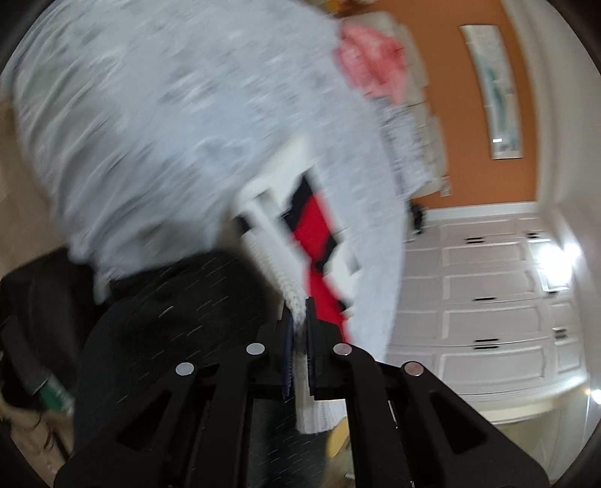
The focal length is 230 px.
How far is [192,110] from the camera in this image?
0.910 ft

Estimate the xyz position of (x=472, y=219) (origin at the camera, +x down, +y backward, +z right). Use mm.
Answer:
(-305, -2264, 2140)

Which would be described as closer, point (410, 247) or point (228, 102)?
point (228, 102)

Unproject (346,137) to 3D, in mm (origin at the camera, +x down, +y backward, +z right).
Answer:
(-404, -803, 178)

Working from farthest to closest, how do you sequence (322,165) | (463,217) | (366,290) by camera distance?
(463,217) > (366,290) > (322,165)

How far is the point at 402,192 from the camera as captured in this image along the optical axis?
68.61 inches

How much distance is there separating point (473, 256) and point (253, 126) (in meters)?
2.475

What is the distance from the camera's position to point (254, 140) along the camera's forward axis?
1.286 feet

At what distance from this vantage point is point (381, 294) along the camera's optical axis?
40.95 inches

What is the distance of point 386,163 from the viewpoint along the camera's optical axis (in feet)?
4.576

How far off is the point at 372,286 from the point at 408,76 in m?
1.771

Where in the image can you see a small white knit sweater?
(278, 240)

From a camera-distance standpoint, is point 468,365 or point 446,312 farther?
point 446,312

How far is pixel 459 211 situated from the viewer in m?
2.351

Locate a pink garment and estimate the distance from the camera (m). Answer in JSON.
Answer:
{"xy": [372, 68], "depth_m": 1.141}

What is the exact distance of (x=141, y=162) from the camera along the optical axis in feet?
0.734

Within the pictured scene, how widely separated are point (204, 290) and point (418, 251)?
2.579m

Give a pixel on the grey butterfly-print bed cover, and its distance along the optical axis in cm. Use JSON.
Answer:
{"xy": [158, 124], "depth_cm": 23.5}

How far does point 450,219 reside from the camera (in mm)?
2450

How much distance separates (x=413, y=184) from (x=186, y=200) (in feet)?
6.144
